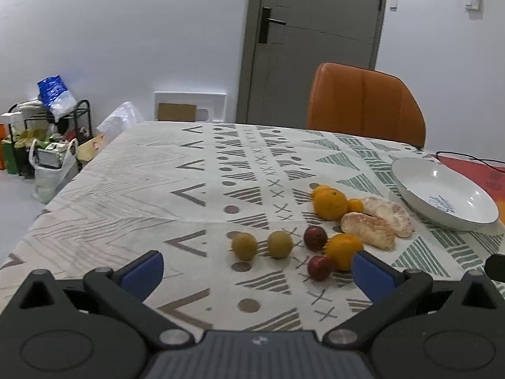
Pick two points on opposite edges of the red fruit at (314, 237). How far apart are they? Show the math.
Actual span ≈ 2.6 cm
Edges: (309, 249), (320, 226)
Apparent span = √((320 − 309)² + (249 − 226)²) = 25 px
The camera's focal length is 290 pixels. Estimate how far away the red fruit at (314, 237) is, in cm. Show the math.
Distance from the camera = focal length × actual span ÷ apparent span = 290 × 2.6 ÷ 25 = 30.2 cm
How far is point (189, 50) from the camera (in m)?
1.59
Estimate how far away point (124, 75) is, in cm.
159.8
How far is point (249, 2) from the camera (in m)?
1.48
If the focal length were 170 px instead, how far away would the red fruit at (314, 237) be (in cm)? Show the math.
Distance from the camera = focal length × actual span ÷ apparent span = 170 × 2.6 ÷ 25 = 17.7 cm
